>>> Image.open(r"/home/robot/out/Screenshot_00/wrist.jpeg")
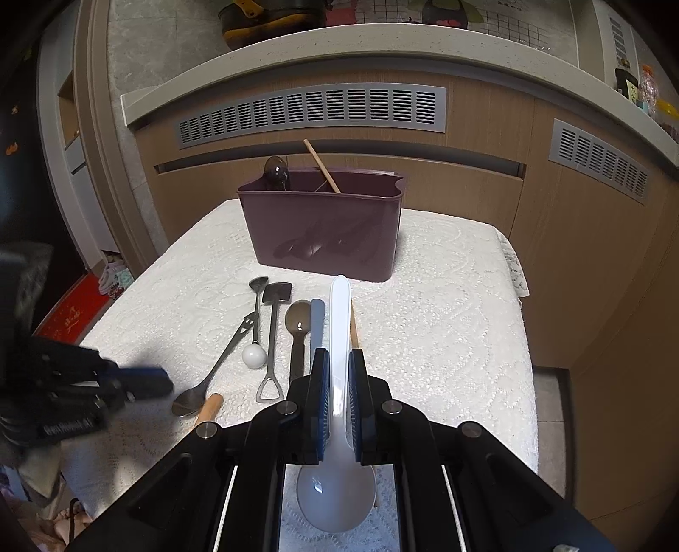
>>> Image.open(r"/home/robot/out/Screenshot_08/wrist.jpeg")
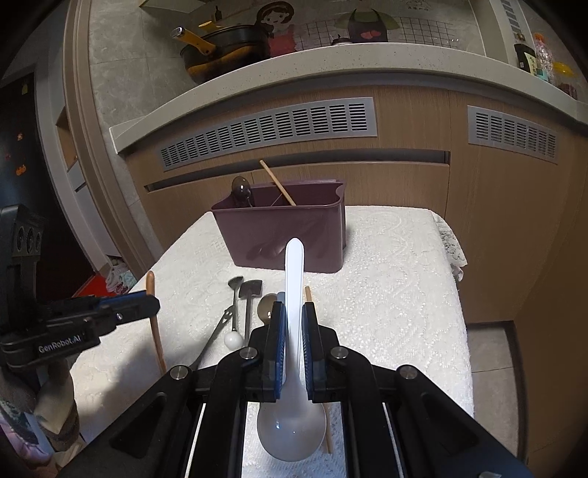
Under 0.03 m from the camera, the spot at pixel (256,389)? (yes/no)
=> no
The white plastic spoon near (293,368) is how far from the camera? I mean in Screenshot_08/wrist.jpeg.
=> 0.10 m
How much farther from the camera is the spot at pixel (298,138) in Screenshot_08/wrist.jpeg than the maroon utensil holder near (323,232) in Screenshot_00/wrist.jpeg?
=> 0.15 m
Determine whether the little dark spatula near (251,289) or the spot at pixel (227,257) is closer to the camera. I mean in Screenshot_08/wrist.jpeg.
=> the little dark spatula near (251,289)
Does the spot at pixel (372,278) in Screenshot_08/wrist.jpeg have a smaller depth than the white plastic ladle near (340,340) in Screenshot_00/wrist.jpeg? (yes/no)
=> no
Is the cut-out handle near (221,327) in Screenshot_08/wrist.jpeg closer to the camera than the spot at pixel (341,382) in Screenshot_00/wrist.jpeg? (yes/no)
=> no
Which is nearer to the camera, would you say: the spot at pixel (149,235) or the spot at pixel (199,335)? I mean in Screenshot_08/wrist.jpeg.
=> the spot at pixel (199,335)
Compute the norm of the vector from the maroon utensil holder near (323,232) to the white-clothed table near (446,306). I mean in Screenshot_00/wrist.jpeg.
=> 0.15 m
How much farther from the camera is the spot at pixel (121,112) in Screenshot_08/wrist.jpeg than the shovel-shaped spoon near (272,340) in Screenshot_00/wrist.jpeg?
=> 0.28 m
